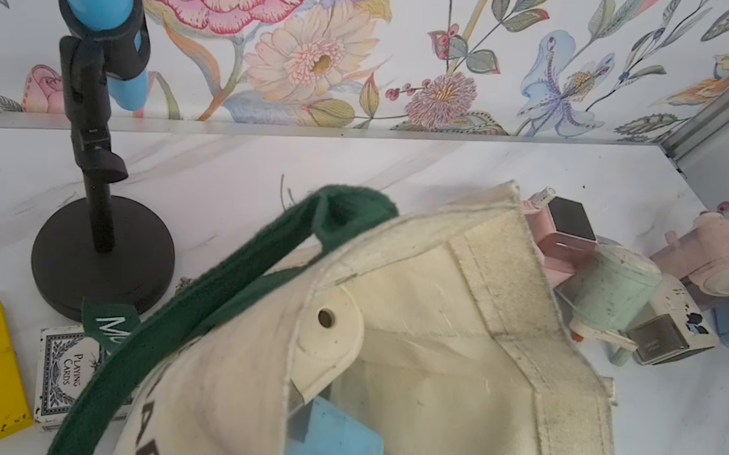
Question: Depth estimate for the surface at 583,137, please. Round it.
Answer: 76cm.

Question: Is the separation between the surface at 76,260 and the camera under 51cm?
Answer: Yes.

Question: how far the surface at 92,260 from the surface at 502,313
Round it.
Answer: 29cm.

Question: How far is the surface at 502,313 from me, looking through this camera? Round it.
Answer: 23cm.

Question: Figure out the depth difference between the surface at 92,260 and the closer surface at 528,375
Round it.
Answer: 6cm.

Question: The surface at 547,341 or the surface at 596,1, which one's closer?
Answer: The surface at 547,341.

Question: What's the straight distance from the surface at 528,375 over to the surface at 547,341? Round it.
Answer: 2cm.

